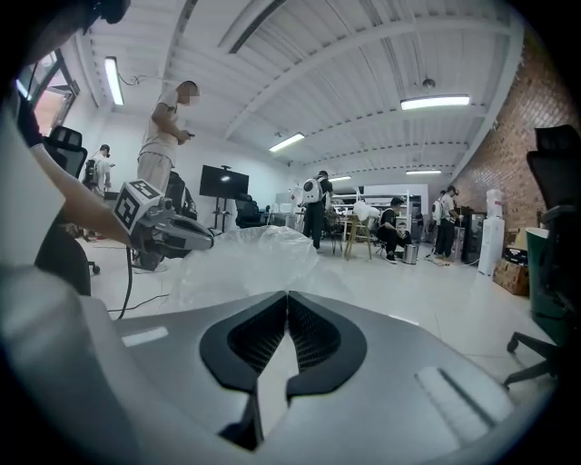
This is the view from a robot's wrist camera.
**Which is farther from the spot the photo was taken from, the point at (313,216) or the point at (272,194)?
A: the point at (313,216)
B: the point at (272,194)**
B

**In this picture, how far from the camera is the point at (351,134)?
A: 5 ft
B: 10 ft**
B

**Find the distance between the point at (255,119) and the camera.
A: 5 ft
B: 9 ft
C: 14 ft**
B

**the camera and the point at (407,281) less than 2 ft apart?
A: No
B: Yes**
A

